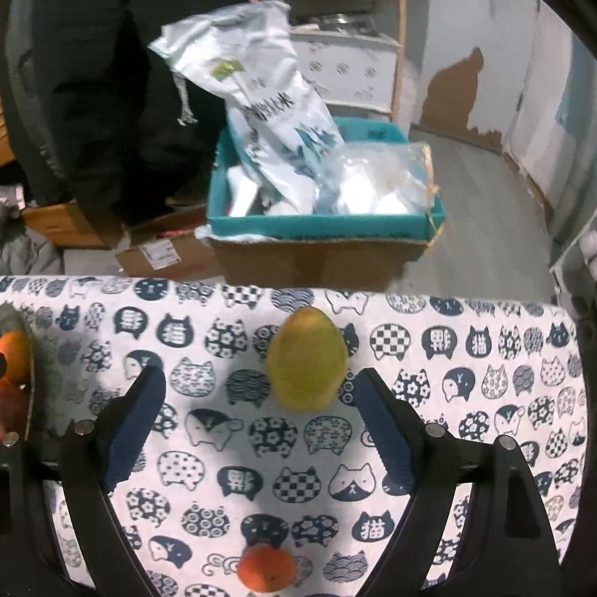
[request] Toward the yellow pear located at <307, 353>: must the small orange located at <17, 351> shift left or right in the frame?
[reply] right
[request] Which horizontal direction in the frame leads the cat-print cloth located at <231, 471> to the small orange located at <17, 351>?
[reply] left
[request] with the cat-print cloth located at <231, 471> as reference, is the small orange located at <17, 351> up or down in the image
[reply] up
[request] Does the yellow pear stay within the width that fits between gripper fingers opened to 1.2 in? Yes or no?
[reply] no
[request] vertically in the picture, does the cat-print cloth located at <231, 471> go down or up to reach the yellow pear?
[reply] up
